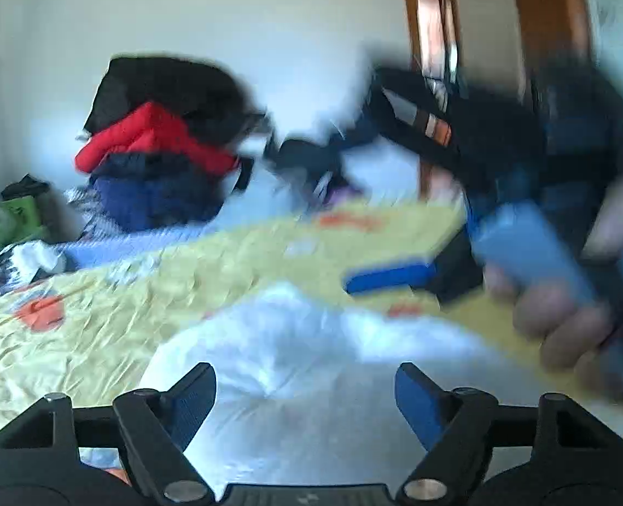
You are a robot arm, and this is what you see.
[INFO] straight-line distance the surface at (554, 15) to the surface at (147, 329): 2.44 m
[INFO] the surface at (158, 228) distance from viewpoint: 1.46 m
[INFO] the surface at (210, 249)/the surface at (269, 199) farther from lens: The surface at (269, 199)
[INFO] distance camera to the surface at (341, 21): 1.91 m
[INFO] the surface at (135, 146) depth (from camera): 1.49 m
